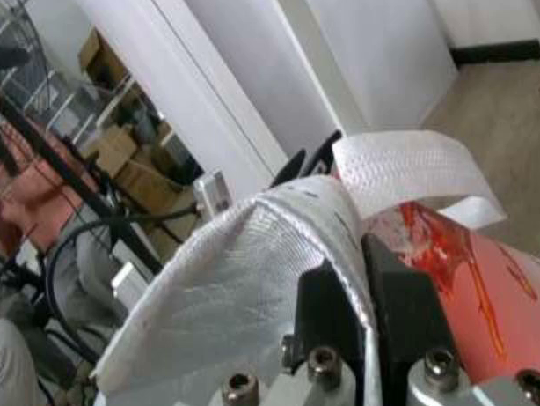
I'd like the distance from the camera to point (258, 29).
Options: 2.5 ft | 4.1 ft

4.1 ft

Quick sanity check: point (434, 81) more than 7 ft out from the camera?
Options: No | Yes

No

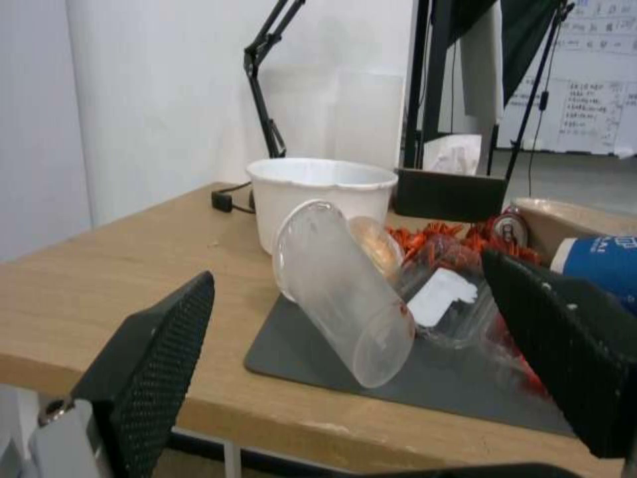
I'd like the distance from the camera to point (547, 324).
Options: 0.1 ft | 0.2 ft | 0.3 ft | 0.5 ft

0.3 ft

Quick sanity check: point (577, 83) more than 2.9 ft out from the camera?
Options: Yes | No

Yes

